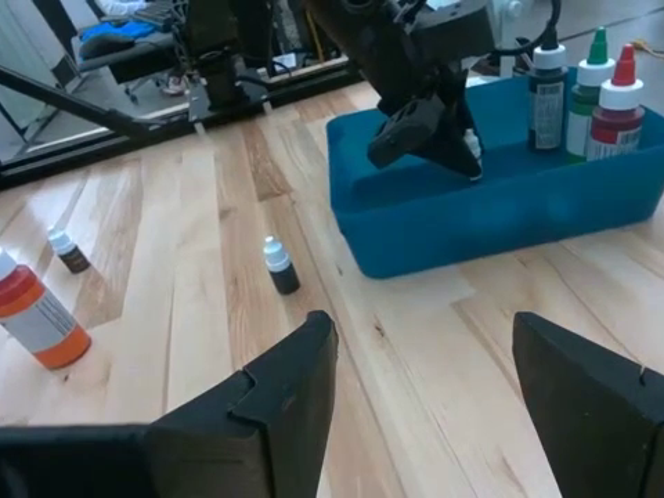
From the camera's view, which way, right or left, would the tiny bottle at <278, 263> need to slide to meet the gripper? Answer in JSON.
=> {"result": "right"}
To approach the tiny bottle at <278, 263> from its side facing away from the gripper, should you come in from the right or left, in the camera's view? Answer in JSON.
=> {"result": "left"}
